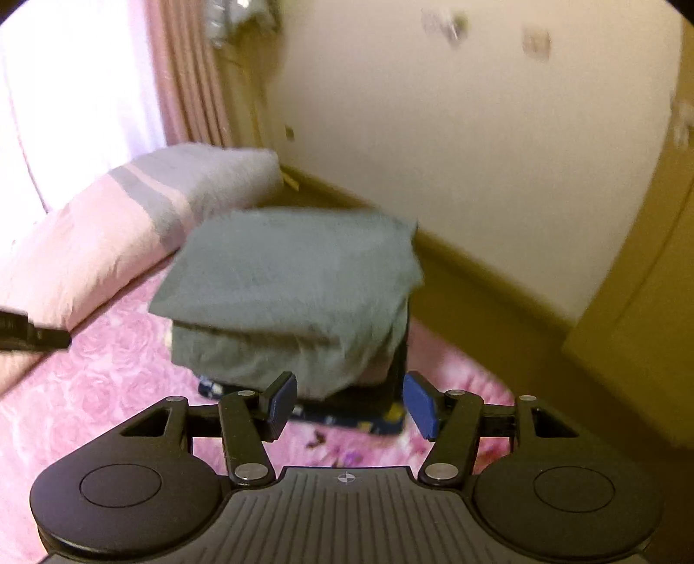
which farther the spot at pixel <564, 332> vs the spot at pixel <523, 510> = the spot at pixel <564, 332>
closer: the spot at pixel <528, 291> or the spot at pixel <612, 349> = the spot at pixel <612, 349>
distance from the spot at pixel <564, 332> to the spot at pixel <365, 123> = 126.5 centimetres
